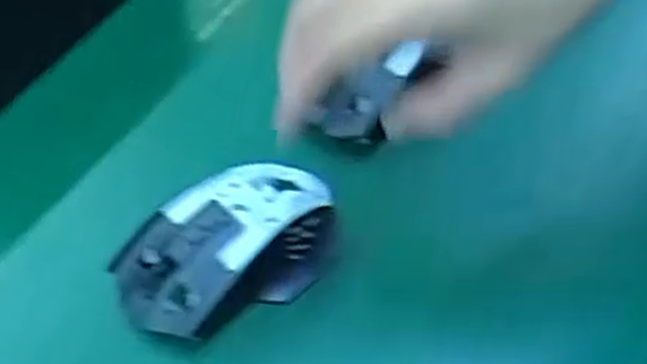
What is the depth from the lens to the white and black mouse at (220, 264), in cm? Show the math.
Opposite edges: (119, 303), (334, 203)
Actual size across the line of sight ≈ 11.4 cm
Size in the image = sqrt((334 - 119)^2 + (303 - 203)^2) = 237 px
Focal length ≈ 900 px
Depth = focal length * actual size / size in the image = 900 * 11.4 / 237 = 43.3 cm
